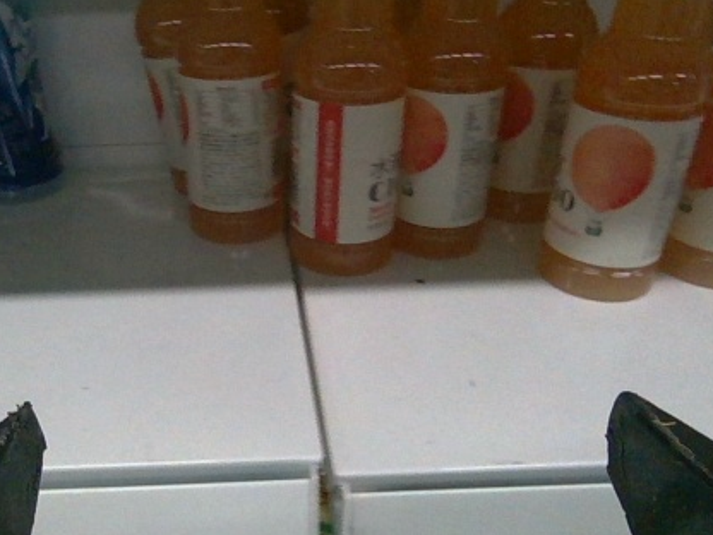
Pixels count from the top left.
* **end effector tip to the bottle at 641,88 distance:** 31 centimeters
